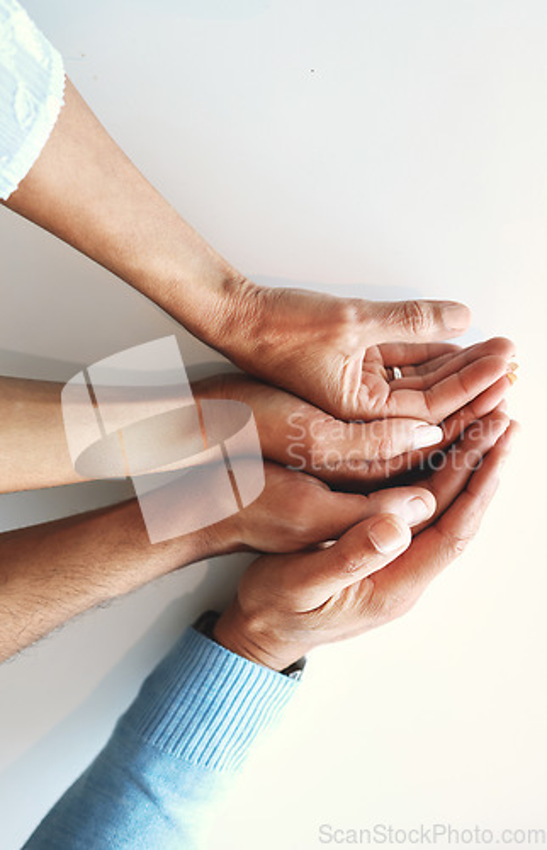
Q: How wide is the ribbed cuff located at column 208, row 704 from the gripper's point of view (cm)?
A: 8.5 centimeters
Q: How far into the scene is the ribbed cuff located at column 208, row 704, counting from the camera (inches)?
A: 18.4 inches
